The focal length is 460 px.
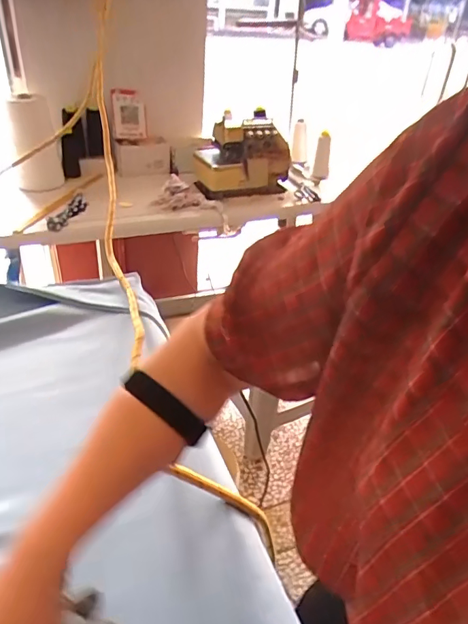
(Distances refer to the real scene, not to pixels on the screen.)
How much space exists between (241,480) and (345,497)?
1326 mm

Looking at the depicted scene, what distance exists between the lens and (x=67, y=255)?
1484 millimetres

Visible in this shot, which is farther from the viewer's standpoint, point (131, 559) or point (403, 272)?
point (131, 559)

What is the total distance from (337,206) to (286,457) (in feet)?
4.898

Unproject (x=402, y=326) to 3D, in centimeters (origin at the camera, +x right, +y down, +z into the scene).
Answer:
(9.3, 0.8, 25.6)

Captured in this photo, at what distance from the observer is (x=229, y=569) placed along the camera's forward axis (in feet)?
1.696

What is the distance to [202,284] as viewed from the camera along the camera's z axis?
7.440 feet

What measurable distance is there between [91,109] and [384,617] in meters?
1.687

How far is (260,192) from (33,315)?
3.532 feet

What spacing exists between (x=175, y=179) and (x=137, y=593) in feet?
4.613

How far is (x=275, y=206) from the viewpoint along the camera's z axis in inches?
67.56

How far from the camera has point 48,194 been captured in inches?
65.78

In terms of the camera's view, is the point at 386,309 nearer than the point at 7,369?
Yes

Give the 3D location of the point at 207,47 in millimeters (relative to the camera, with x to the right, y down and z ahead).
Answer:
(-128, -1296, 2253)

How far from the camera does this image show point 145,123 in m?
2.170

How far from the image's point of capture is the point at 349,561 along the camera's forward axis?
33.5cm

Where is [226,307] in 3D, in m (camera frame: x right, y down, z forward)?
(-0.005, -0.003, 0.350)

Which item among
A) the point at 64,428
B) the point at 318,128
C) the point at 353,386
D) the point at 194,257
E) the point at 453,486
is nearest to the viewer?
the point at 453,486

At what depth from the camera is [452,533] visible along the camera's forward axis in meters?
0.219

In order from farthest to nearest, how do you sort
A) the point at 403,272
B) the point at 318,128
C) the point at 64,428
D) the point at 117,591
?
the point at 318,128
the point at 64,428
the point at 117,591
the point at 403,272

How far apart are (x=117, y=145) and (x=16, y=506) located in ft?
4.987

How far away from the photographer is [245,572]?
0.516 meters

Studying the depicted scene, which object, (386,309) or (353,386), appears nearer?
(386,309)
